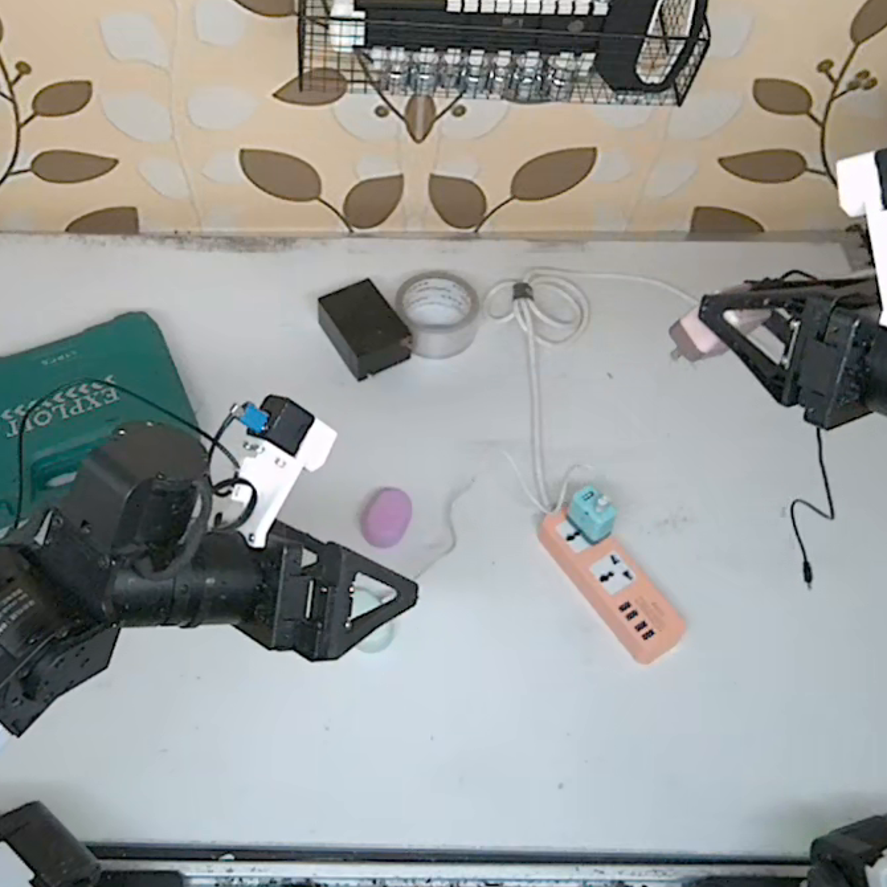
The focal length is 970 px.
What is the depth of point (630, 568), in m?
0.915
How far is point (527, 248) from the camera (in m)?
1.219
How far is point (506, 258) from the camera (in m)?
1.225
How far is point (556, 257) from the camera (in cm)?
121.7
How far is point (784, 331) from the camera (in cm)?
57.9
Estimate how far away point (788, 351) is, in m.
0.526
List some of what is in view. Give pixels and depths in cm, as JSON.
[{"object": "white charging cable", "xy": [501, 481], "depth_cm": 99.8}, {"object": "black box", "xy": [372, 336], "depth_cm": 107.9}]
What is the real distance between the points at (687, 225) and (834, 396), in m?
0.806
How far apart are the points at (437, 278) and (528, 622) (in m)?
0.409
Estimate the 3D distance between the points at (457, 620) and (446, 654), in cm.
3.5
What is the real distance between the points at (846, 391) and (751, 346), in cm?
6.1
